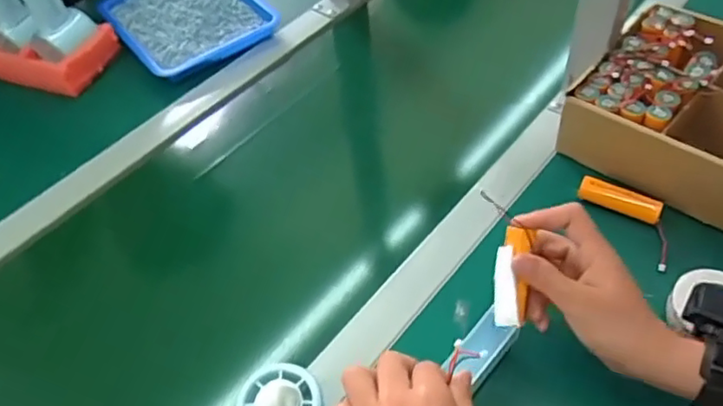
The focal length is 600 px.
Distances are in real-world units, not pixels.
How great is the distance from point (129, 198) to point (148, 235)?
0.248 ft

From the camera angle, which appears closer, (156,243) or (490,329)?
(490,329)

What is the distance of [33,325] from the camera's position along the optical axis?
3.231 feet

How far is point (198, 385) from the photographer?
1121 mm

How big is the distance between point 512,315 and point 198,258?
30.54 inches

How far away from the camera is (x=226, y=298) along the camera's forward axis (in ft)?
3.711

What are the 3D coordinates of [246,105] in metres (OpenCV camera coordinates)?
(-0.180, -0.154, 0.947)

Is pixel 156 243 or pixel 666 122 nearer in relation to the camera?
pixel 666 122

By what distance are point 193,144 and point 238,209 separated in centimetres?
15.0

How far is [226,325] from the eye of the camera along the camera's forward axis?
1141mm

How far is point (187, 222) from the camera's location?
1.060 meters

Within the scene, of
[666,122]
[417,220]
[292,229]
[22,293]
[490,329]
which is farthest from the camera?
[417,220]

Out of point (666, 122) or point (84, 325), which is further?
point (84, 325)

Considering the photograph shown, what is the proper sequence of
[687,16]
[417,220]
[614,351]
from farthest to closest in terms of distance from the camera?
1. [417,220]
2. [687,16]
3. [614,351]

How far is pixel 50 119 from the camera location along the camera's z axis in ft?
2.301

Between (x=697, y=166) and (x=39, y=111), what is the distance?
0.700 meters

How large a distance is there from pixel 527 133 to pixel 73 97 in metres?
0.533

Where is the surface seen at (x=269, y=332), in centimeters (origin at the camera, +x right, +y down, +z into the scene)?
(-17.9, 25.2, 117.9)

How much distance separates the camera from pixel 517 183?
1.939 feet

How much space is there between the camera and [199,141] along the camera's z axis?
98.6cm

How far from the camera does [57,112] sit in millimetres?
713

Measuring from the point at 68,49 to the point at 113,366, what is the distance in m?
0.577

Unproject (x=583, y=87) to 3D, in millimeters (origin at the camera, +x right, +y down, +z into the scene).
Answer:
(206, -108, 554)
